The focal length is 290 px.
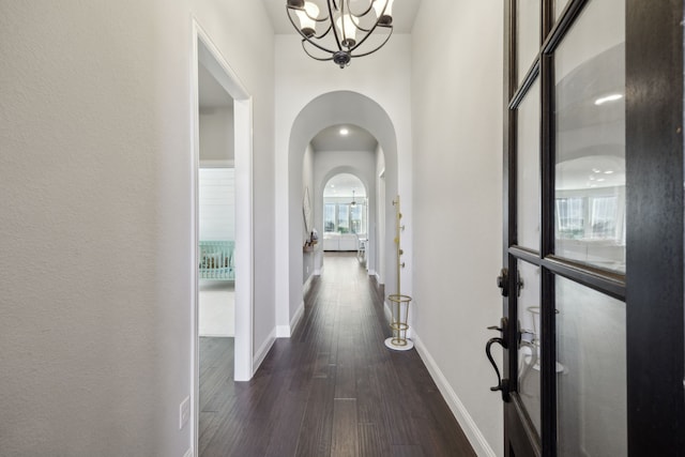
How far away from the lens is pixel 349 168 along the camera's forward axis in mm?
7371

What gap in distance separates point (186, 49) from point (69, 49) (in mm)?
706

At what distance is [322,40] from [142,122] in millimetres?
2536

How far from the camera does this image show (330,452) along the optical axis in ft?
5.29

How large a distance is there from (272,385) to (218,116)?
3.78 m

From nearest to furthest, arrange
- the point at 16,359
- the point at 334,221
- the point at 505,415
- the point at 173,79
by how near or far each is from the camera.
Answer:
1. the point at 16,359
2. the point at 505,415
3. the point at 173,79
4. the point at 334,221

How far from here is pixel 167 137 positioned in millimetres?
1253

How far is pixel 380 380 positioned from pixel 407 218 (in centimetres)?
159

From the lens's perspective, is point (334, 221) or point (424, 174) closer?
point (424, 174)

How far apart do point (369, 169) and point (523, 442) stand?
6758 mm

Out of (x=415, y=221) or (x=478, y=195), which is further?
(x=415, y=221)

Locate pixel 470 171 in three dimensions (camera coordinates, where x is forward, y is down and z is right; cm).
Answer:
(166, -33, 74)

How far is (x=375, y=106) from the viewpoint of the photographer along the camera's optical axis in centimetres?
322

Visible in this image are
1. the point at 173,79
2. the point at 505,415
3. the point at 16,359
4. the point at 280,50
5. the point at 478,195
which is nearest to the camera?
the point at 16,359

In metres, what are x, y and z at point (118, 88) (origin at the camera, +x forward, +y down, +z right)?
(0.98, -0.48, -0.76)

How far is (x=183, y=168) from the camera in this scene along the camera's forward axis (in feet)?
4.53

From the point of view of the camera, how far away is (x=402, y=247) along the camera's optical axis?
3.14m

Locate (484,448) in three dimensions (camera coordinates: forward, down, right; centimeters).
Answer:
(148, 114, 73)

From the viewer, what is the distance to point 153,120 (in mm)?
1161

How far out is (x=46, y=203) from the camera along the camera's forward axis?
0.76 meters

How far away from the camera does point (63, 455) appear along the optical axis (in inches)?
31.4

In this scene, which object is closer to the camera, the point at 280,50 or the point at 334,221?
the point at 280,50

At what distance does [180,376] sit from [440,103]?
7.75 ft
